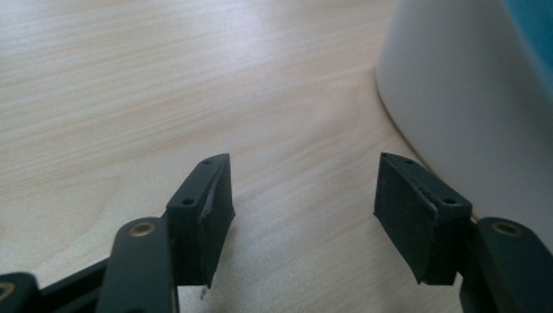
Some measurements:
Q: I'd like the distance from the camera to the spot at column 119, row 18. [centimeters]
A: Looks like 18.0 centimeters.
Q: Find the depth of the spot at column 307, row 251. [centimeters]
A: Approximately 12.1 centimeters.
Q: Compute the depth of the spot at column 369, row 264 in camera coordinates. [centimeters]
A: Roughly 12.1 centimeters from the viewpoint.
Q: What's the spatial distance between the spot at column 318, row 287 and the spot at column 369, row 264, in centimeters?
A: Looks like 2.5 centimeters.
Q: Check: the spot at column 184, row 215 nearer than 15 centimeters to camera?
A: yes
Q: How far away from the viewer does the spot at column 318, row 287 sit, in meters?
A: Roughly 0.115 meters from the viewpoint.
